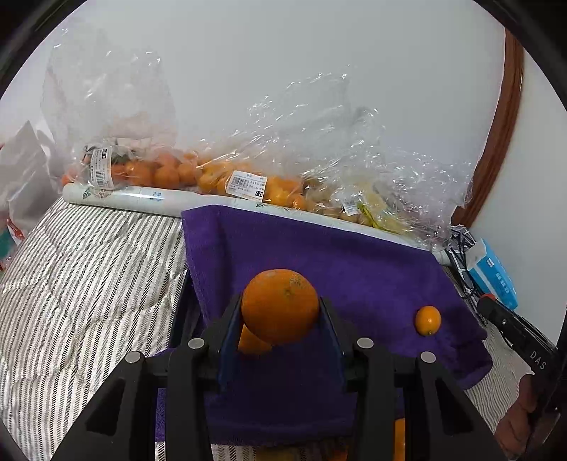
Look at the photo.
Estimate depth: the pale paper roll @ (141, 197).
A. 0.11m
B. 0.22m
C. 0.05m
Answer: B. 0.22m
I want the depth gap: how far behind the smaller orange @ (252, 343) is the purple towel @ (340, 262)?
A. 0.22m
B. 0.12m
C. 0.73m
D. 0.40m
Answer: B. 0.12m
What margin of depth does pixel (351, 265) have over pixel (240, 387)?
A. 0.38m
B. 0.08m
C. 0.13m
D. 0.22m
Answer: C. 0.13m
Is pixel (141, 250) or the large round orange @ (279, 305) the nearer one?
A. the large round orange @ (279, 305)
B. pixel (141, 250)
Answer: A. the large round orange @ (279, 305)
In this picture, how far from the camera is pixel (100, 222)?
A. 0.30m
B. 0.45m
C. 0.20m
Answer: C. 0.20m
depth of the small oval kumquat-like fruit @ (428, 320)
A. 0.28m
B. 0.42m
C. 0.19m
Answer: C. 0.19m
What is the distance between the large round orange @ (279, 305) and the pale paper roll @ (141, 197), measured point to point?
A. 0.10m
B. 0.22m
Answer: B. 0.22m
